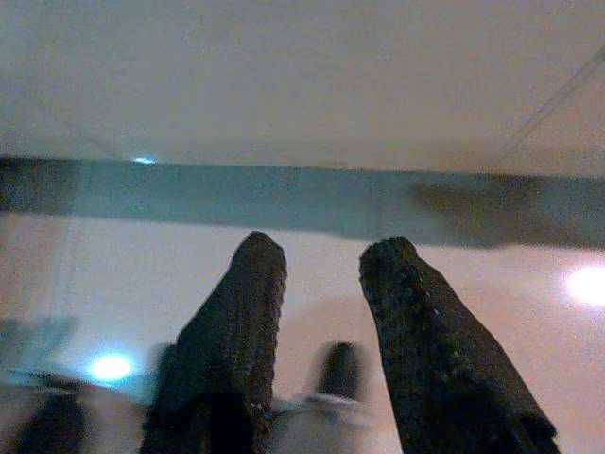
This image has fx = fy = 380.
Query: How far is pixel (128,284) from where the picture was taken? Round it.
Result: approximately 0.70 m
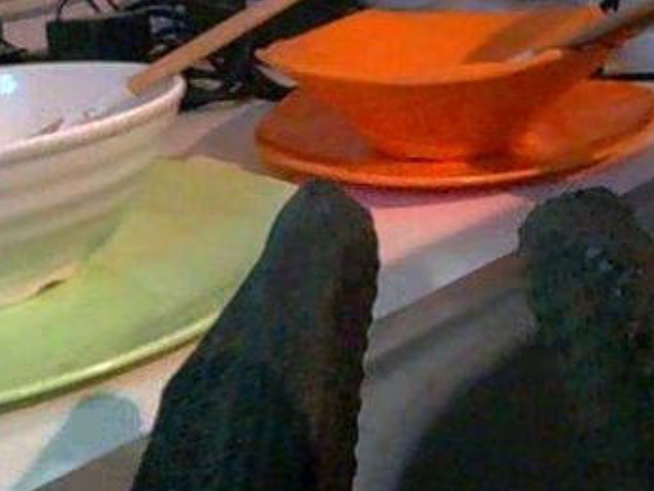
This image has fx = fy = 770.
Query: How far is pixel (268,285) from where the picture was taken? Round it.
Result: approximately 0.08 m
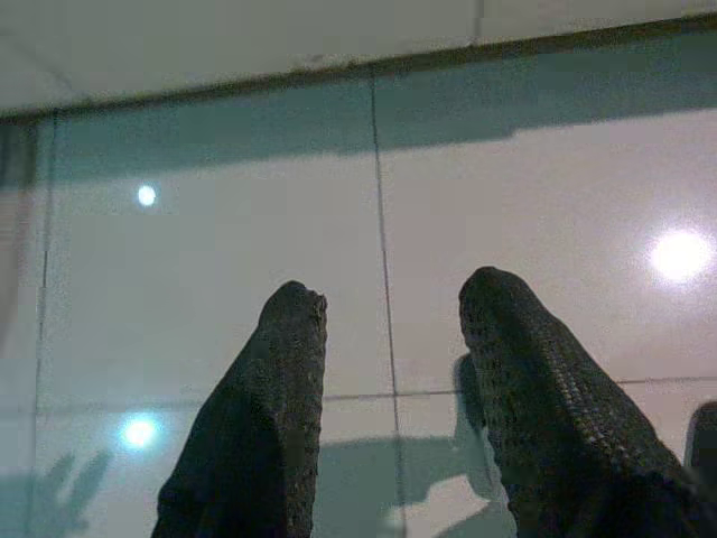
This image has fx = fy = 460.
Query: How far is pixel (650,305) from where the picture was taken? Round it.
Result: approximately 0.60 m
